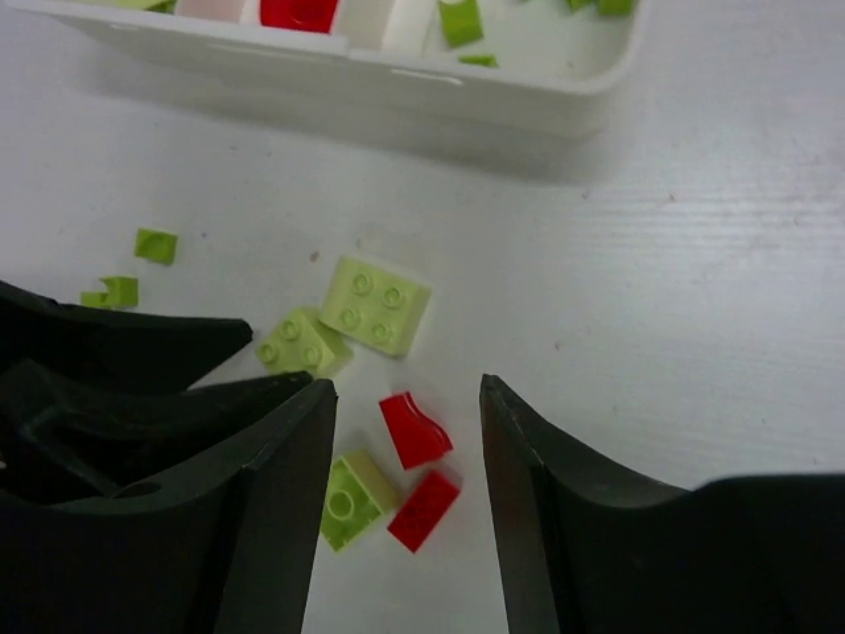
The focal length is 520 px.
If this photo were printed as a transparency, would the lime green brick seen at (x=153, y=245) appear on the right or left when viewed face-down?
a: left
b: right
b: right
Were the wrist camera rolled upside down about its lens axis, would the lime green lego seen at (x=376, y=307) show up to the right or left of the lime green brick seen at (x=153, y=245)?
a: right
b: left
b: left
